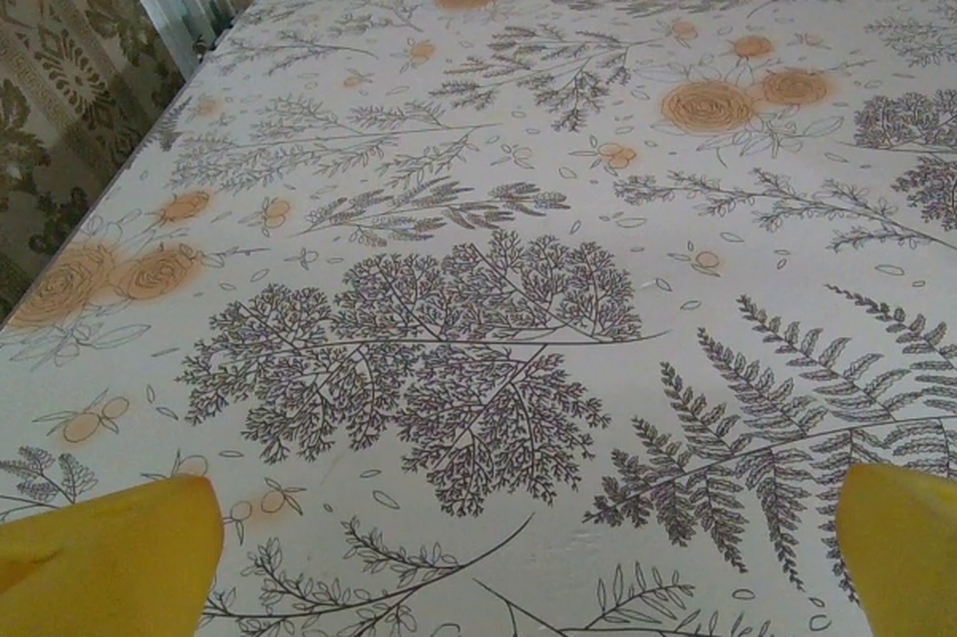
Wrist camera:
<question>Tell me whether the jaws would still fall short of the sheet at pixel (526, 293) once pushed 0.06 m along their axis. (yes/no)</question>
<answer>Yes.</answer>
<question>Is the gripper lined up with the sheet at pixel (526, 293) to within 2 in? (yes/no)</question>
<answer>Yes.</answer>
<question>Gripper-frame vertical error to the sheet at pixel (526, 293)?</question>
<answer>0.029 m down.</answer>
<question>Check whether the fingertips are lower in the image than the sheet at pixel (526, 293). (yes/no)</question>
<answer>Yes.</answer>
